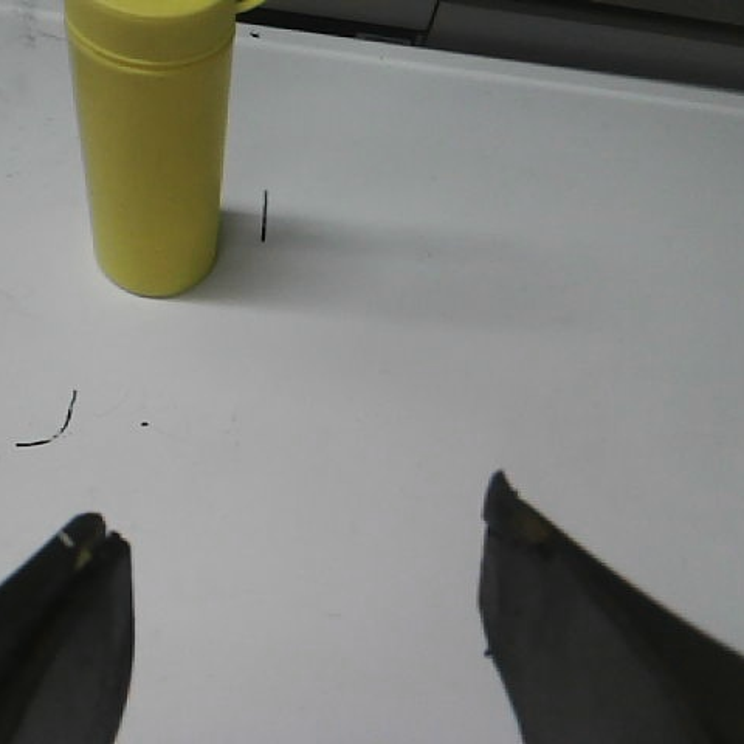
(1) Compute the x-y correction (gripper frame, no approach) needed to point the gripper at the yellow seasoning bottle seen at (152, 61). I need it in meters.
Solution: 0.052 meters left / 0.073 meters up.
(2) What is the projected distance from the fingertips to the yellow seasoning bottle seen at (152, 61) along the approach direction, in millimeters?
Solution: Approx. 192 millimeters.
